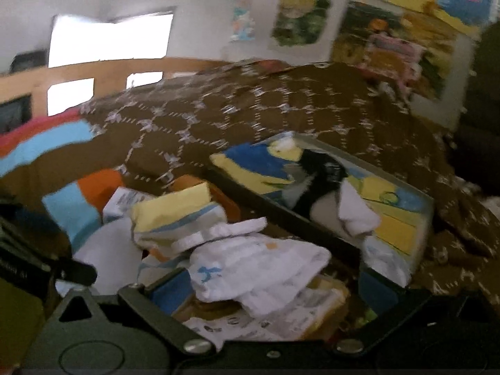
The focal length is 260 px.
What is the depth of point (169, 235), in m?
0.254
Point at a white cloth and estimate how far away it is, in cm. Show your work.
Pixel: (260, 271)
Endpoints: (190, 265), (307, 284)
Size in the image = √((307 − 190)² + (284 − 265)²) = 119 px
Real size ≈ 10.3 cm
Distance = focal length × real size ÷ size in the image = 260 × 10.3 ÷ 119 = 22.5 cm
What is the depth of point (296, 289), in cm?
21.6
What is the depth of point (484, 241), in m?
0.350
